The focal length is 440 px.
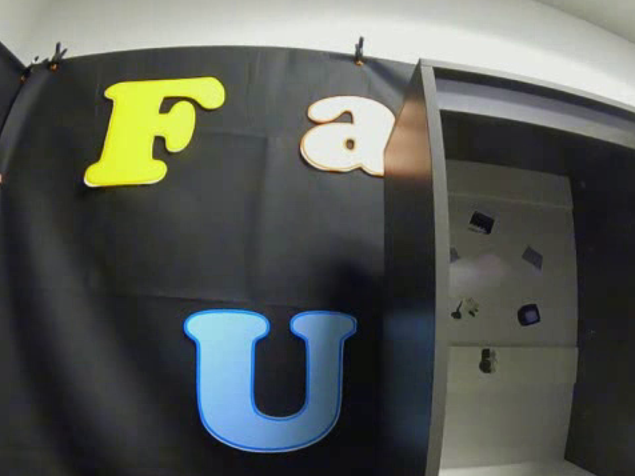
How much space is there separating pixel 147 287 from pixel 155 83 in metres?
0.572

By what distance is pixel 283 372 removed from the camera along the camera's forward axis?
79.8 cm

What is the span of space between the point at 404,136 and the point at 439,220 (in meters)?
0.220

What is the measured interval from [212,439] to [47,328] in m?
0.429

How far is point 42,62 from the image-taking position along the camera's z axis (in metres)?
0.910

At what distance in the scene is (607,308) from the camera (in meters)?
0.609

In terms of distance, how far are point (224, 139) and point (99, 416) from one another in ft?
2.357

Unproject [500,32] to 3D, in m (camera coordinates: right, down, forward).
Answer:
(0.574, -0.794, 1.145)

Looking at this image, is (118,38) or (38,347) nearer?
(38,347)

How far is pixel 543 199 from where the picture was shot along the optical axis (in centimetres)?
77.1

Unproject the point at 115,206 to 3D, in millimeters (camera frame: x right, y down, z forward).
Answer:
(-425, -96, 843)

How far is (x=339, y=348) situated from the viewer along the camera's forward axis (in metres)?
0.823

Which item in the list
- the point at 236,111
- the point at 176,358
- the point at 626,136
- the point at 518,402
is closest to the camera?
the point at 626,136

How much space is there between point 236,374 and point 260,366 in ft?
0.169

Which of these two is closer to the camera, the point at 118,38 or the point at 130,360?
the point at 130,360

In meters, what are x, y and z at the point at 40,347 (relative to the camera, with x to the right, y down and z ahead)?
(-0.561, 0.218, 0.705)

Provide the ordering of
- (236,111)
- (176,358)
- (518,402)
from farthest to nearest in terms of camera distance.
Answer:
(236,111), (176,358), (518,402)

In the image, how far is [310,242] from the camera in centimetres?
88.0

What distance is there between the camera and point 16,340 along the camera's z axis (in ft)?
2.278

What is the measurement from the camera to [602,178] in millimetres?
651

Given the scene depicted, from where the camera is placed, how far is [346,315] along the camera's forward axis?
0.845 meters

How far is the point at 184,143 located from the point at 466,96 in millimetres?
621
